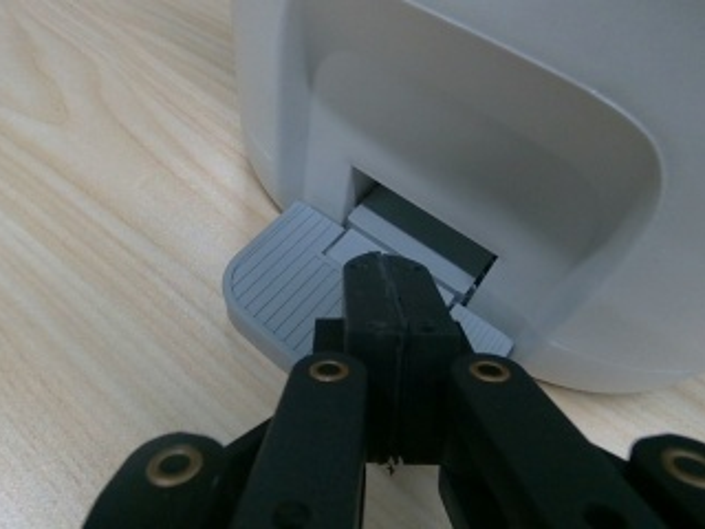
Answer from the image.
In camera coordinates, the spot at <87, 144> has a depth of 154 millimetres.
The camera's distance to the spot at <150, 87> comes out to 177 millimetres.
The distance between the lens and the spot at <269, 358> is 117 millimetres.
